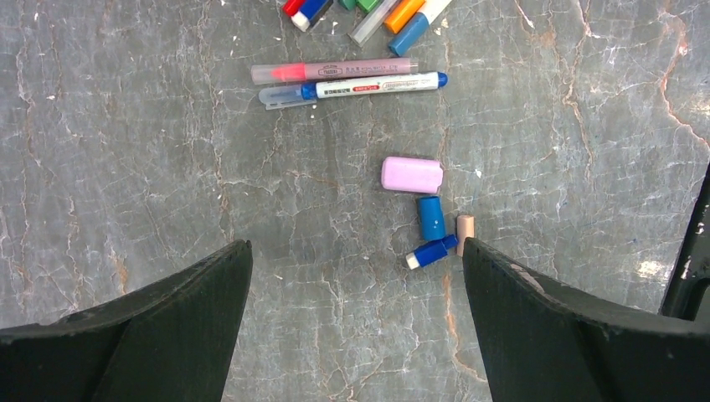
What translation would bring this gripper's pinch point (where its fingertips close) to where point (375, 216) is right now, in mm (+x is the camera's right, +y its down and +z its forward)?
(13, -8, 130)

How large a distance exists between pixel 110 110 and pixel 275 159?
0.135 m

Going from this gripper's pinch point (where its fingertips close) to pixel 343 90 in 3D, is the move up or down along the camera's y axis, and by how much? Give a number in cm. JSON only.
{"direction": "up", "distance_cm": 9.7}

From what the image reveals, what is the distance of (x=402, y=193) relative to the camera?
275 millimetres

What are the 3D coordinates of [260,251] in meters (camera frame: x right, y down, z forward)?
(-0.079, 0.039, 0.288)

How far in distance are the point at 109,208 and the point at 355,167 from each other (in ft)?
0.665

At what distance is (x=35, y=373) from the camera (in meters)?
0.052

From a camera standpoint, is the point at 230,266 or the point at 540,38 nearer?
the point at 230,266

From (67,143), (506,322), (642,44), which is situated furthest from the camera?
(67,143)

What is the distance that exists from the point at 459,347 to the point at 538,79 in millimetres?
213

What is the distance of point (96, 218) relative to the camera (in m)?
0.292

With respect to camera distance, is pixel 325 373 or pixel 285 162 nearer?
pixel 285 162

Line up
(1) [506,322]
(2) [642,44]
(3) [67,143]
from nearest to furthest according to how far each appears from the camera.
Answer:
(1) [506,322]
(2) [642,44]
(3) [67,143]

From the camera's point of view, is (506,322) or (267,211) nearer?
(506,322)

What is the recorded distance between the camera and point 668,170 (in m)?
0.262

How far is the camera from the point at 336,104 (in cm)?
26.9

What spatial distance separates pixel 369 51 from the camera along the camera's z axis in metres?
0.262

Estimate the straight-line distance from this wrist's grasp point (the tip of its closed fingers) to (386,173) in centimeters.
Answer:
11.5

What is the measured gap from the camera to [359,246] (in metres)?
0.283

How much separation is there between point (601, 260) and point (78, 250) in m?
0.418

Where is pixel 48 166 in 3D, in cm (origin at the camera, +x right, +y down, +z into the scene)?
(-25.1, -2.9, 28.8)

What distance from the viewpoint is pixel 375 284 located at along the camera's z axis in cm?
28.7

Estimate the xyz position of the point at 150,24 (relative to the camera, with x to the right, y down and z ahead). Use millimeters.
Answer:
(-157, -133, 268)

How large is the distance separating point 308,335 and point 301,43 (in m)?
0.227

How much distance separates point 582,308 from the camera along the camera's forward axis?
0.078 metres

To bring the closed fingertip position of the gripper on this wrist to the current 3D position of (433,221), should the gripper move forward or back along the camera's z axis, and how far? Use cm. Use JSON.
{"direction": "forward", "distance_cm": 11.3}
